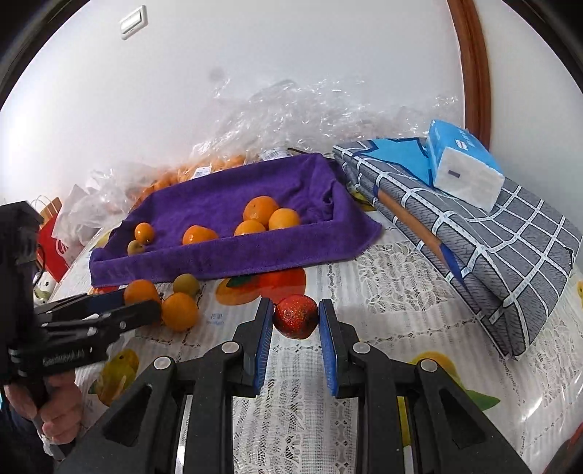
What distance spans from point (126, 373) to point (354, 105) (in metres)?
0.544

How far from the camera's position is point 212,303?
0.616 feet

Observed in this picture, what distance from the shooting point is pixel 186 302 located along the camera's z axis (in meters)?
0.163

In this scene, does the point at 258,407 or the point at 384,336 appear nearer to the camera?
the point at 258,407

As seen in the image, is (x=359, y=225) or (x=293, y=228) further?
(x=359, y=225)

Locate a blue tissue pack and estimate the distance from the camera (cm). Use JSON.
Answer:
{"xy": [463, 164], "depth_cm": 18.1}

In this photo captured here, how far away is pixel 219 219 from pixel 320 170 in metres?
0.152

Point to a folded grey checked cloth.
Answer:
(503, 233)

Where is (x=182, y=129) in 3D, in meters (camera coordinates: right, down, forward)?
(-0.277, -0.290, 0.446)

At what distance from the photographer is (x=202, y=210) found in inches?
12.83

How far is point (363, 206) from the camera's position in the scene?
0.265m

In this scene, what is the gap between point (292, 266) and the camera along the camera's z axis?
0.652ft

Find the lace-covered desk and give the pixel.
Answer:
(394, 292)

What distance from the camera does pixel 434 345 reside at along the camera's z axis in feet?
0.397

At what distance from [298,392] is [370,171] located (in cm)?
21.9

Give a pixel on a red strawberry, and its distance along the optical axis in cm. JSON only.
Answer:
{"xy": [295, 315], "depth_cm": 10.7}

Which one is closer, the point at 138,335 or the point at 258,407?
the point at 258,407

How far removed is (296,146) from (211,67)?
293 millimetres

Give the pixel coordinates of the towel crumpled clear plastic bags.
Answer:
(292, 113)

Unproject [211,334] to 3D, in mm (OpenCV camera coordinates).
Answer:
(-68, 69, 162)

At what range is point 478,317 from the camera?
12.0 cm

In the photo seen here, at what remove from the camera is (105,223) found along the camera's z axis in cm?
42.5
